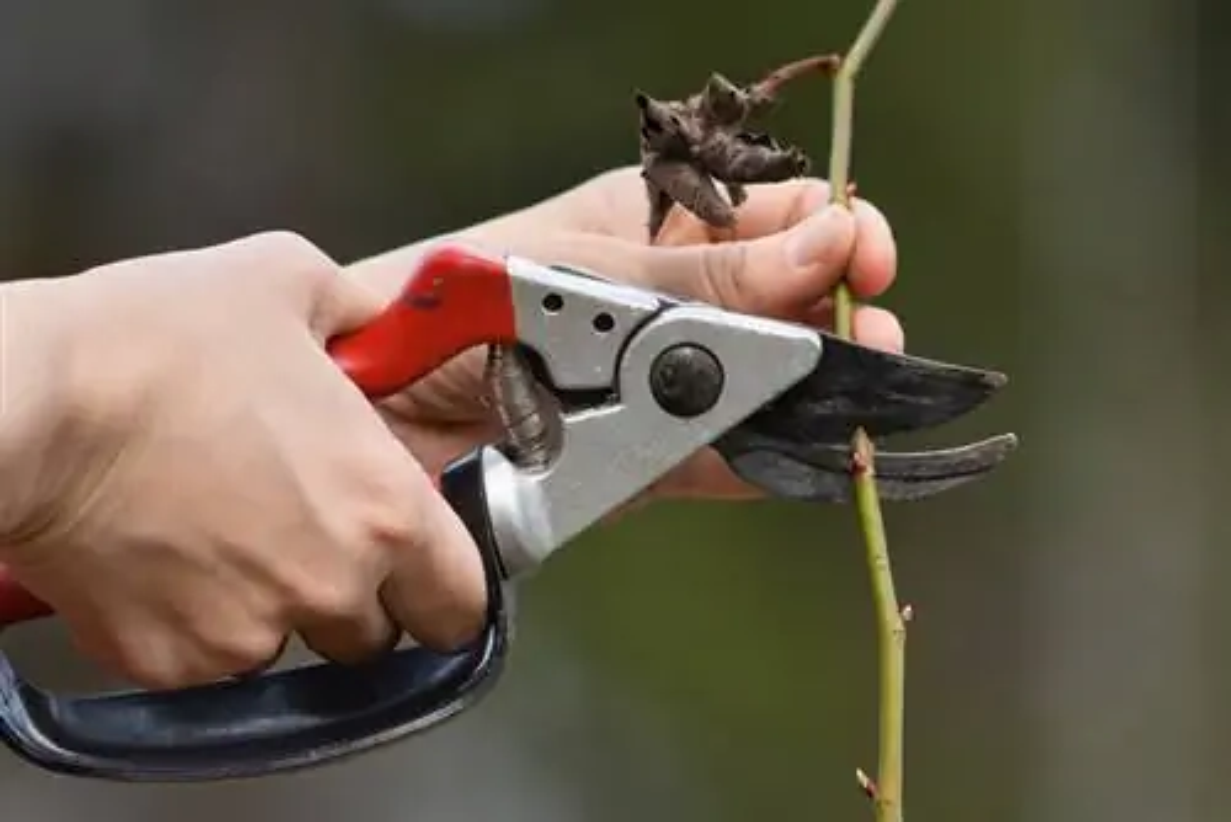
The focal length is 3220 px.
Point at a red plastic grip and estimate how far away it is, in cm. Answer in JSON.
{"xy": [432, 321], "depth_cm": 60.9}
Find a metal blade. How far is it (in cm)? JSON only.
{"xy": [835, 468], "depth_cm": 61.8}
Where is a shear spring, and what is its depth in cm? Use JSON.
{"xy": [523, 409], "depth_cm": 61.4}
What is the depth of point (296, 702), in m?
0.622
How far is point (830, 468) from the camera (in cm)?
61.8
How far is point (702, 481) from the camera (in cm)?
72.6
